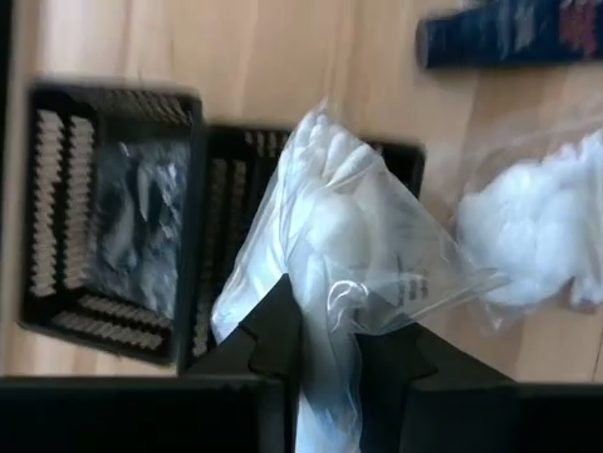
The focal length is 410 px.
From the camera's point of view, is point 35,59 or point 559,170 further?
point 35,59

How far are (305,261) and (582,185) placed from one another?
0.183 meters

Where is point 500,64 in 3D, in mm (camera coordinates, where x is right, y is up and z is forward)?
(101, 83, 213)

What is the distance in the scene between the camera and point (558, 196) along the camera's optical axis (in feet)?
0.664

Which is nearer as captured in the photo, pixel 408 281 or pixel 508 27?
pixel 408 281

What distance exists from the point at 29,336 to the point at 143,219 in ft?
0.535

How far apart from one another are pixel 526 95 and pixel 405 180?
0.094m

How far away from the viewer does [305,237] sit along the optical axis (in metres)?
0.099

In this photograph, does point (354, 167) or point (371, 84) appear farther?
point (371, 84)

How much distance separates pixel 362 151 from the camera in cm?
11.1

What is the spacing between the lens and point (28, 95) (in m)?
0.227

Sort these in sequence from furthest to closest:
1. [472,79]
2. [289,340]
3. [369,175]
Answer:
[472,79], [369,175], [289,340]

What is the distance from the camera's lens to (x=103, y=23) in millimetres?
271

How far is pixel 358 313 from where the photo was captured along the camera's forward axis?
0.081m

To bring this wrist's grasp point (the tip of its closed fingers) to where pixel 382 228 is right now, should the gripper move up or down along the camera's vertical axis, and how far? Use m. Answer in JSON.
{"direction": "up", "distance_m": 0.020}

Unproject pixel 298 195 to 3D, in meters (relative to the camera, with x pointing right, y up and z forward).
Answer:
(-0.001, 0.008, 0.111)

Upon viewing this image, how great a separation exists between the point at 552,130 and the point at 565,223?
5.4cm

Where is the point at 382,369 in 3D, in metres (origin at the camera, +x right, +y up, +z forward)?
(0.013, -0.023, 0.066)

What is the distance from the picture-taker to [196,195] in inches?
8.27

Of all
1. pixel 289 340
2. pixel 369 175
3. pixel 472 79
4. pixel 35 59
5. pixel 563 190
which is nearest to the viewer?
pixel 289 340

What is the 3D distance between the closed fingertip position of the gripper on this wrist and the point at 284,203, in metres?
0.029

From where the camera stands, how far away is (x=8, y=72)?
285mm

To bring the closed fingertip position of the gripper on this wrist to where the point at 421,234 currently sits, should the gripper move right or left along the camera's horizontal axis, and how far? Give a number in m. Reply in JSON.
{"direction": "right", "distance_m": 0.023}

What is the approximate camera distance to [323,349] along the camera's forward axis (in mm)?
77

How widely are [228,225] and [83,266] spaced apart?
0.381ft

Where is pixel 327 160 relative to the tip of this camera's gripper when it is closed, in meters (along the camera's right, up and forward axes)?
(0.003, 0.038, 0.003)

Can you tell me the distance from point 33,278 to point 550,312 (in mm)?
313
